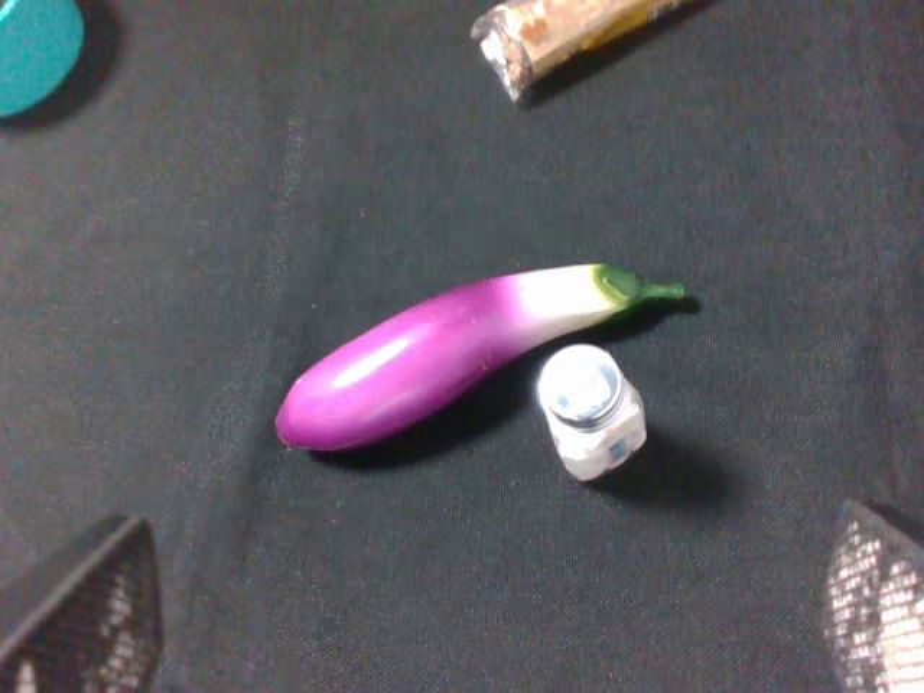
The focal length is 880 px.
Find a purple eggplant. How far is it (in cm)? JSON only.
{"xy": [393, 376], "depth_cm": 39.5}
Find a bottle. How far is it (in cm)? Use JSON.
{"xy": [592, 407], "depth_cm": 32.8}
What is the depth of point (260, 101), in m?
0.524
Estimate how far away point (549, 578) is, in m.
0.389
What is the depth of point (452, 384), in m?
0.395
